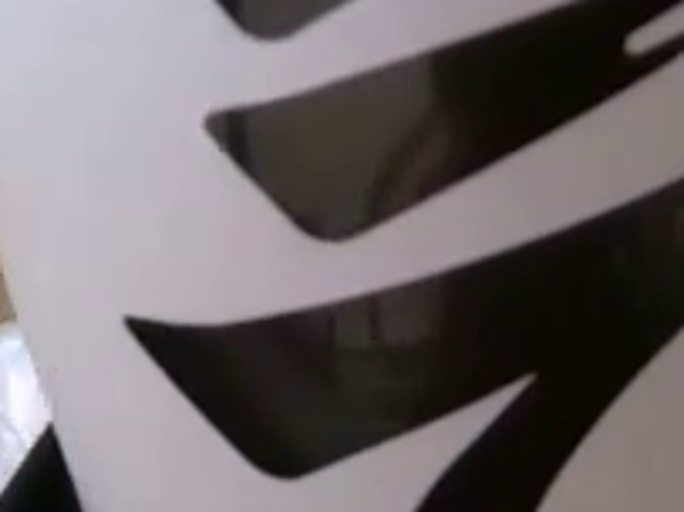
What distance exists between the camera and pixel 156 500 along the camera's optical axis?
0.069 m

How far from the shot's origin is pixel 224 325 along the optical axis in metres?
0.060

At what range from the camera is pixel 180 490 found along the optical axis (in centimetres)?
6.7

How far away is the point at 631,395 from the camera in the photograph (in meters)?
0.058

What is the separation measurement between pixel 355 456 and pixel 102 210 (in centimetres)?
1.9

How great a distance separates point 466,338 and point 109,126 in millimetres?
21

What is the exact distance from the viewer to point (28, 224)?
0.066 m

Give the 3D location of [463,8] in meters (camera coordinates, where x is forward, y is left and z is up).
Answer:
(0.051, -0.005, 0.011)

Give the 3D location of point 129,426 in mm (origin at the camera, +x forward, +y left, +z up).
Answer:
(67, 13, -11)

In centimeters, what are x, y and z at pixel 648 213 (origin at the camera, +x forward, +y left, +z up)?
(5.4, -1.5, 0.2)

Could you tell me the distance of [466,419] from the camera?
59mm

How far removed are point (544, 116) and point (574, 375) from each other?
14 mm

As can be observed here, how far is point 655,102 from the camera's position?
0.052m

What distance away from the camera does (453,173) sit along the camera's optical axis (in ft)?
0.176

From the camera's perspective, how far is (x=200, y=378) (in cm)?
6.2

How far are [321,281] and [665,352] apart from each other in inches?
0.73

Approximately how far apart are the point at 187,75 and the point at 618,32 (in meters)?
0.021
